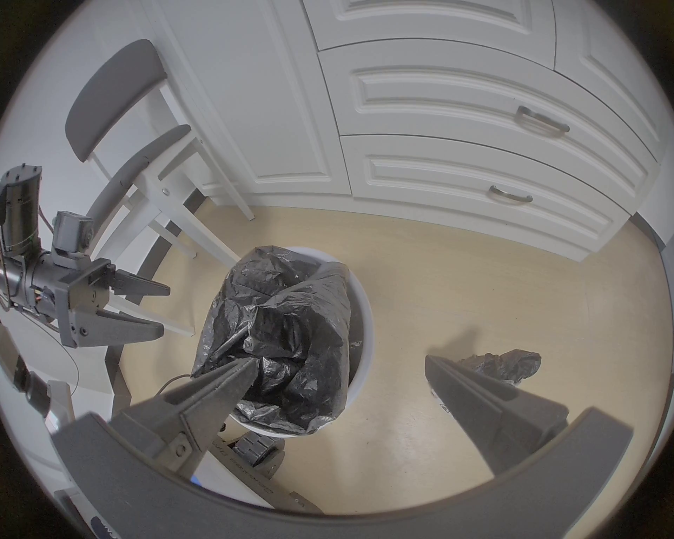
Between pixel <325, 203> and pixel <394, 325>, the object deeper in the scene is pixel <325, 203>.
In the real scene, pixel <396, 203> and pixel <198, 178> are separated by 84.6 cm, point to point.
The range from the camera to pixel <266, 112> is 33.4 cm.
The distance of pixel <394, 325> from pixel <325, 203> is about 43.3 cm.
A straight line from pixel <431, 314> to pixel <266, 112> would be 61.6 cm long.
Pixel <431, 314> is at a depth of 38.4 cm.
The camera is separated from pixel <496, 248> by 41.1 cm.
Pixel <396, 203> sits 48.1 cm from the camera.
